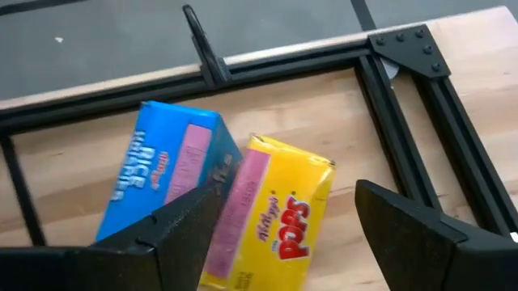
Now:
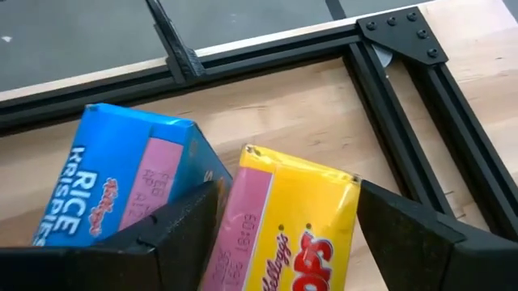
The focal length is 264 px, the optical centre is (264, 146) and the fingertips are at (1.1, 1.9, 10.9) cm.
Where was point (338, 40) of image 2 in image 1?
[349, 53]
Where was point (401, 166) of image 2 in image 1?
[399, 167]
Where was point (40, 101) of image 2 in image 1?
[104, 96]
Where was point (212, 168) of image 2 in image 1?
[231, 152]
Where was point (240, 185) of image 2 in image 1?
[248, 161]
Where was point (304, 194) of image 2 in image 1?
[293, 171]
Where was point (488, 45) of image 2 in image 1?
[495, 60]
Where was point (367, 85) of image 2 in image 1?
[373, 93]
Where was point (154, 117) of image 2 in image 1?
[190, 110]
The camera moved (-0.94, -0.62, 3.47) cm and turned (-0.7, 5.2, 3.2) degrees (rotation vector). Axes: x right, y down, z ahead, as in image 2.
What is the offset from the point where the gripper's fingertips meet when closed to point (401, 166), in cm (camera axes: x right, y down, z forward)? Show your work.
In image 1: (399, 167)
Lens distortion: small
With the camera's turn undone = (399, 167) rotated by (0.7, -5.2, -3.2) degrees = (371, 156)
Shift in x = 371 - 401 = -30 px
Pixels from centre = 371 - 264 = 107 px
Depth = (focal length * move right - pixels from centre * move ahead) / shift = (264 * (-0.94) - 107 * 3.47) / (-30) = (-248.16 - 371.29) / (-30) = -619.45 / (-30) = 20.6 cm
Right of the camera = (x - centre x) * depth / focal length = (401 - 264) * 20.6 / 264 = 10.7 cm
Down from the camera = (y - centre y) * depth / focal length = (166 - 146) * 20.6 / 264 = 1.6 cm
Offset = (right, down, depth) - fingertips = (10.7, 1.6, 20.6) - (1.1, 1.9, 10.9) = (9.6, -0.3, 9.7) cm
Between the fingers? no
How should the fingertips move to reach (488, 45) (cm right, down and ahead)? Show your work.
In image 1: (495, 60)
Lens distortion: small
With the camera's turn undone = (495, 60) rotated by (0.7, -5.2, -3.2) degrees = (452, 51)
Shift in x = 452 - 488 = -36 px
Pixels from centre = 452 - 264 = 188 px
Depth = (focal length * move right - pixels from centre * move ahead) / shift = (264 * (-0.94) - 188 * 3.47) / (-36) = (-248.16 - 652.36) / (-36) = -900.52 / (-36) = 25.0 cm
Right of the camera ~ 21.5 cm
Down from the camera ~ -9.7 cm
Offset = (right, down, depth) - fingertips = (21.5, -9.7, 25.0) - (1.1, 1.9, 10.9) = (20.4, -11.6, 14.1) cm
Between the fingers? no
